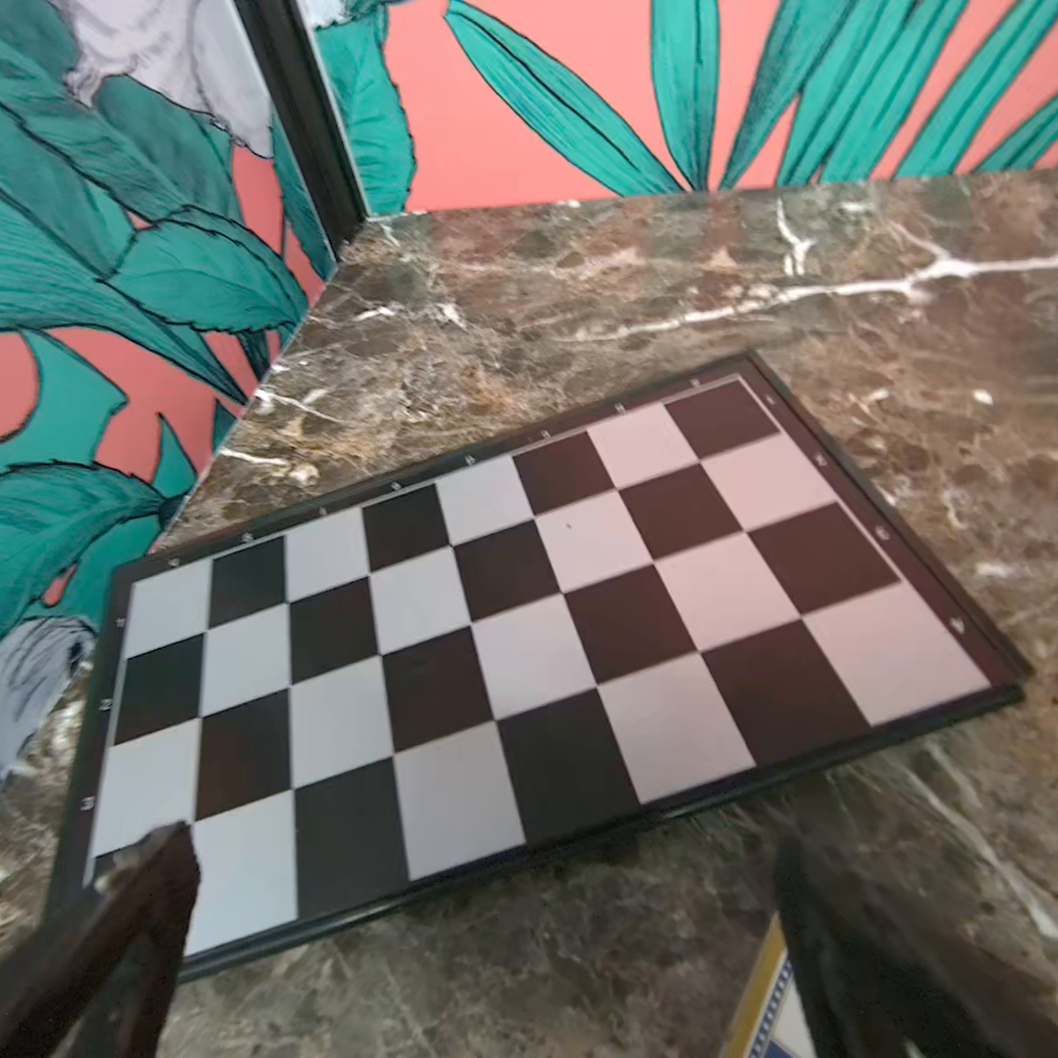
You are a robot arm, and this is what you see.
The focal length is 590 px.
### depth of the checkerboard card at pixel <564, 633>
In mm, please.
Around 187 mm.

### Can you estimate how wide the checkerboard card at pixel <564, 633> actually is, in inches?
Around 5.4 in.

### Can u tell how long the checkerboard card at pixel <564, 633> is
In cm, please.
Around 27.5 cm.

